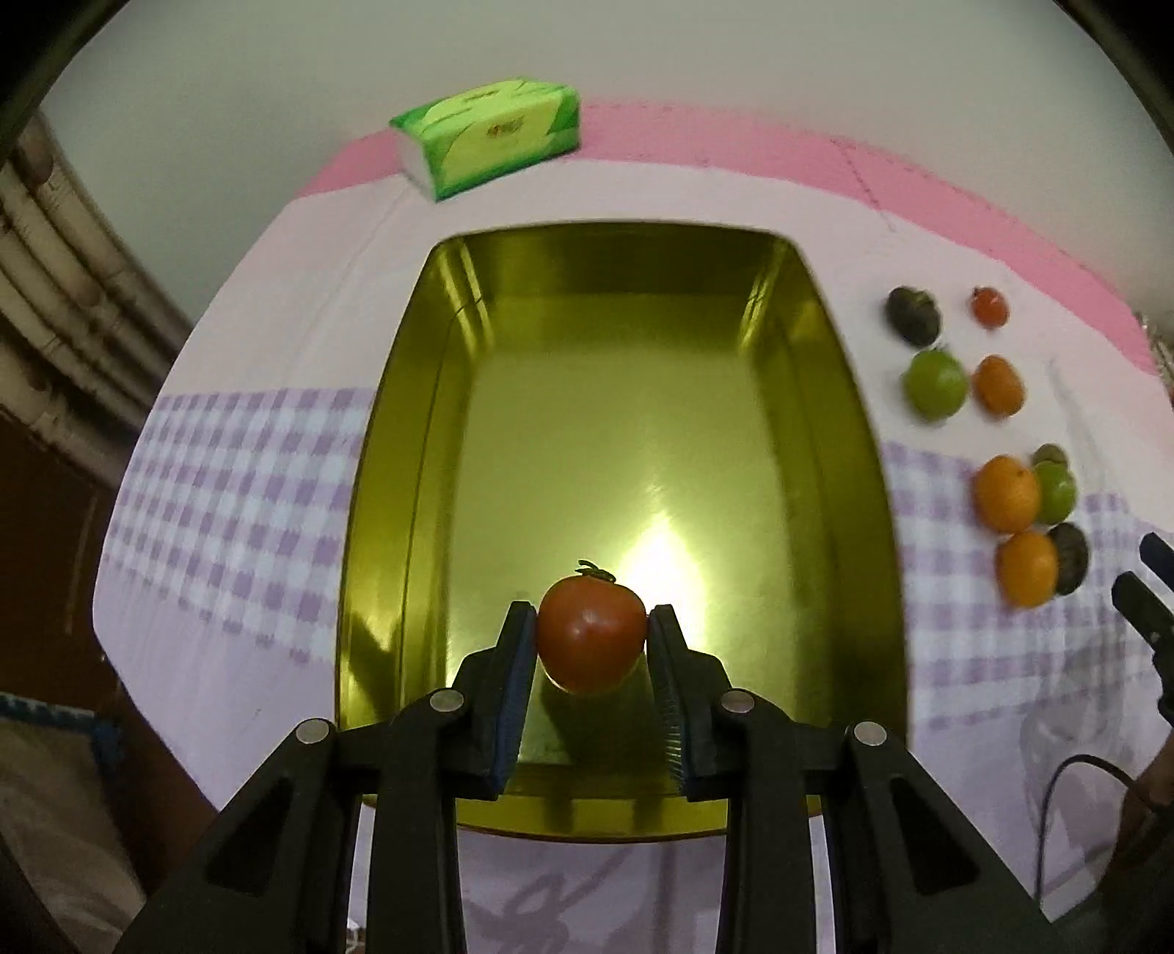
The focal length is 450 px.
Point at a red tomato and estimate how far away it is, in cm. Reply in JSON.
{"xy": [591, 635], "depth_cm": 10.8}
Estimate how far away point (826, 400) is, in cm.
16.7
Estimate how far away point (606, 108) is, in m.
0.339
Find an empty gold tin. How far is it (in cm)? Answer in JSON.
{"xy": [844, 411], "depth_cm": 15.3}
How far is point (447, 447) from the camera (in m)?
0.193
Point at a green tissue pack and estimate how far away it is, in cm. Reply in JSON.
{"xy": [489, 135], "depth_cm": 24.8}
